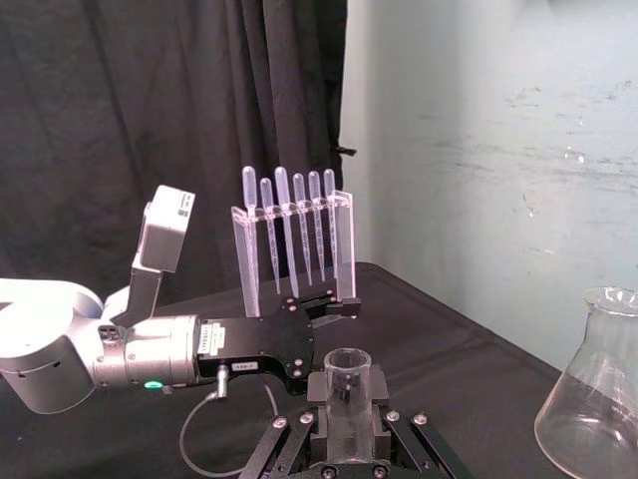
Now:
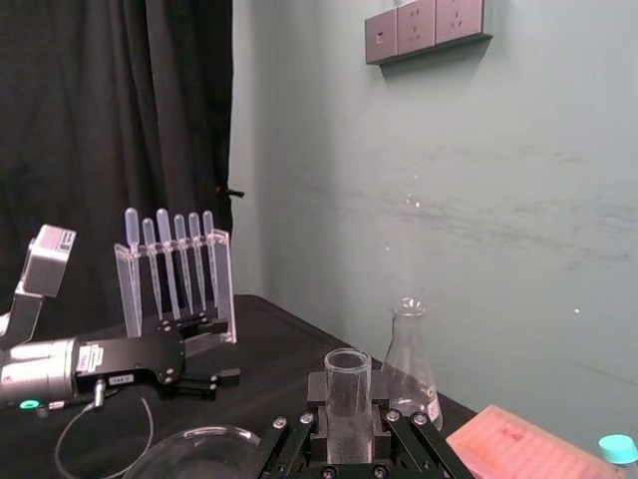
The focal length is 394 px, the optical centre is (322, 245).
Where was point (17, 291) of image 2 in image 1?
[134, 265]
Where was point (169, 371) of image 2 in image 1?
[298, 363]
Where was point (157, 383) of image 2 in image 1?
[283, 375]
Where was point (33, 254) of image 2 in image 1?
[148, 223]
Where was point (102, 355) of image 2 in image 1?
[224, 337]
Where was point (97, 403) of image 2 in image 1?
[220, 393]
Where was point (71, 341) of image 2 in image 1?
[192, 319]
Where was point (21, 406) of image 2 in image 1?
[146, 386]
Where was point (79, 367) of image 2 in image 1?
[201, 349]
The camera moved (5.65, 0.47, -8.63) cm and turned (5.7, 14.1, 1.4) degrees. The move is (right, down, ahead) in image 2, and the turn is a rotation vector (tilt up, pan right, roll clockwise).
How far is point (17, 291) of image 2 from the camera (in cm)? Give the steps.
In image 1: (134, 265)
Lens distortion: small
Without the rotation = (134, 265) rotated by (-5.7, -14.1, -1.4) degrees = (-6, 319)
Parallax in y = 319 − 291 = 28 px
Pixels from centre = 319 − 245 = 74 px
Depth = (focal length × move down − pixels from centre × move ahead) ÷ parallax = (394 × 0.47 − 74 × (-8.63)) ÷ 28 = (185.18 − (-638.62)) ÷ 28 = 823.8 ÷ 28 = 29.4 cm
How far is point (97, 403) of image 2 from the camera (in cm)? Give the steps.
In image 1: (220, 393)
Lens distortion: small
Without the rotation = (220, 393) rotated by (-5.7, -14.1, -1.4) degrees = (104, 463)
Parallax in y = 463 − 403 = 60 px
Pixels from centre = 463 − 245 = 218 px
Depth = (focal length × move down − pixels from centre × move ahead) ÷ parallax = (394 × 0.47 − 218 × (-8.63)) ÷ 60 = (185.18 − (-1881.34)) ÷ 60 = 2066.52 ÷ 60 = 34.4 cm
